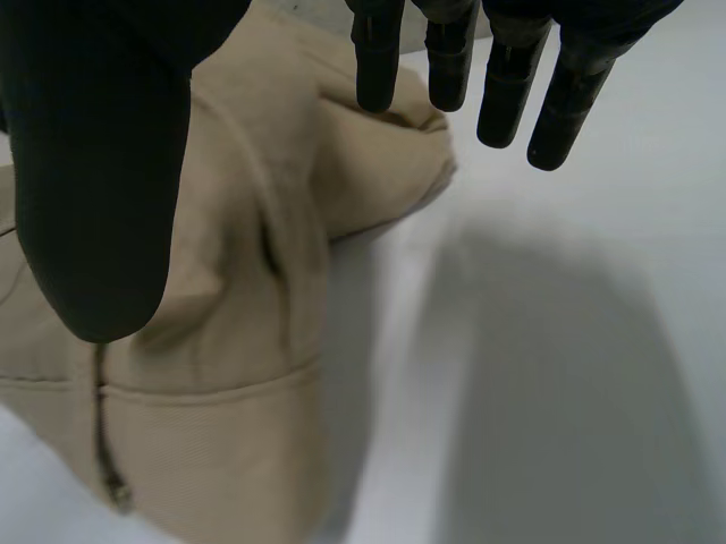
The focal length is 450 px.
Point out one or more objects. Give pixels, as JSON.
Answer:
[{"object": "shorts", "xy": [216, 374]}]

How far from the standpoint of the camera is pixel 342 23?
69.8cm

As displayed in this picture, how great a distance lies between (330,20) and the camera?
27.56 inches
